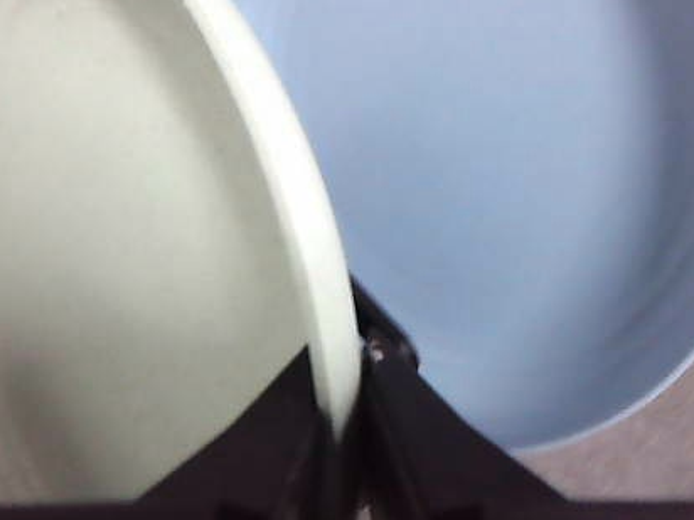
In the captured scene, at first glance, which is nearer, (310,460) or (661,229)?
(310,460)

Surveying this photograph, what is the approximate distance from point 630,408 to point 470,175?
0.08 metres

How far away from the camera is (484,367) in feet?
0.73

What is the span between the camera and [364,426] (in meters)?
0.11

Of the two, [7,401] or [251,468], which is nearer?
[251,468]

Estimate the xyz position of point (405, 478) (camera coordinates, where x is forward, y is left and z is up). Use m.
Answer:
(0.086, -0.006, -0.024)

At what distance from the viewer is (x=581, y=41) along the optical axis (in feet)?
0.62

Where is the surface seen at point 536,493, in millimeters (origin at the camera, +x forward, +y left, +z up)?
(83, -20, -25)

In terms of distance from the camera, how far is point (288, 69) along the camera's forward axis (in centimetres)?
25.9

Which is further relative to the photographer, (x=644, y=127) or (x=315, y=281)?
(x=644, y=127)

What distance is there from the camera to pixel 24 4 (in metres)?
0.17

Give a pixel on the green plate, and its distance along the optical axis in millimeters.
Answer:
(68,185), 186 millimeters

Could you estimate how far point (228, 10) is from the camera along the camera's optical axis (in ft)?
0.36

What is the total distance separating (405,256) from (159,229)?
97mm

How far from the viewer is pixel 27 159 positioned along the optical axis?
19.4 cm

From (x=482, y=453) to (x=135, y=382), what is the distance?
114mm

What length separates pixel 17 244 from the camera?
0.20m

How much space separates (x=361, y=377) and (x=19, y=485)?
0.15 metres
